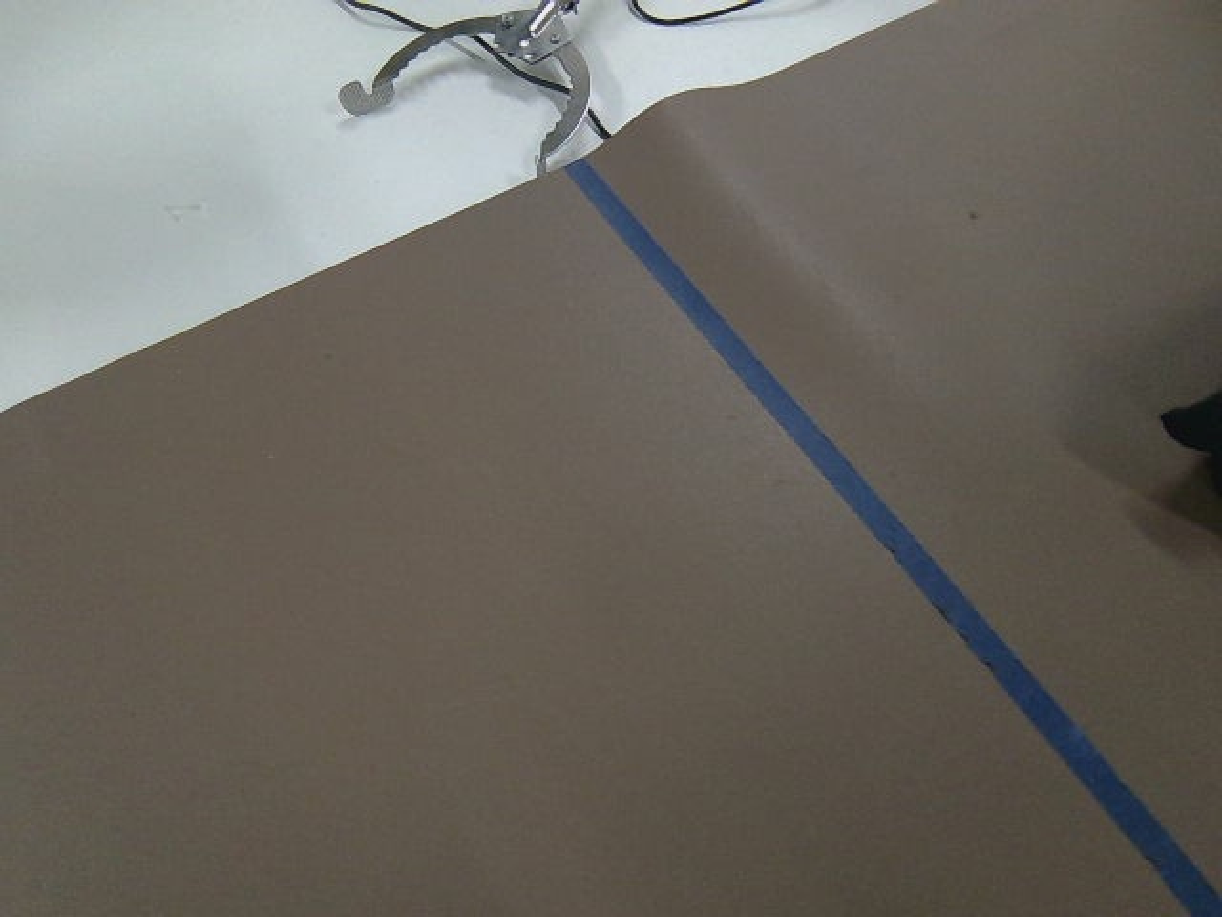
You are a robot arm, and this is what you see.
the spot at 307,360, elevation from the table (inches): 4
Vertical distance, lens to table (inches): 15
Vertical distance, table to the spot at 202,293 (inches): 0
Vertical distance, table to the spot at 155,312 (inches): 0
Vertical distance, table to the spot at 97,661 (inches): 4
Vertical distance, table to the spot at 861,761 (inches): 4
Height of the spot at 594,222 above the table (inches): 4
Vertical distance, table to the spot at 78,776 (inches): 4
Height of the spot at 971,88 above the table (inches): 4
